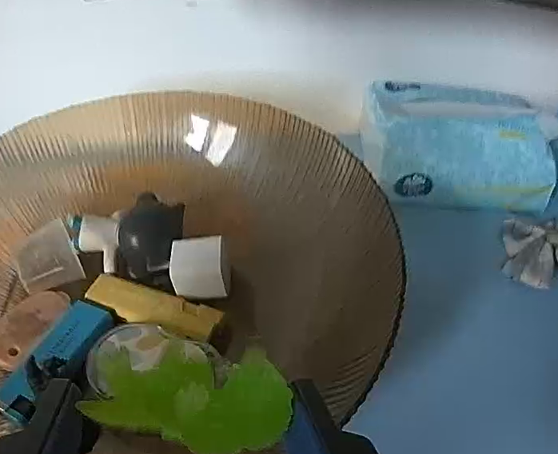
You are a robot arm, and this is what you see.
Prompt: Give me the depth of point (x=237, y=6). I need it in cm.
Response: About 31.5 cm.

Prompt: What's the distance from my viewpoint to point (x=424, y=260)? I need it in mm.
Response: About 300 mm.

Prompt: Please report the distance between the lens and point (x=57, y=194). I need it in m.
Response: About 0.299 m.

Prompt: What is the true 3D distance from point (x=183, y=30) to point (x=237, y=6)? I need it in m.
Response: About 0.042 m.

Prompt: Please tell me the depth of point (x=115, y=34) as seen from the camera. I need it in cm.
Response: About 31.9 cm.

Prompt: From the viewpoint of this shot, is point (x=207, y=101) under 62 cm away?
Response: Yes.

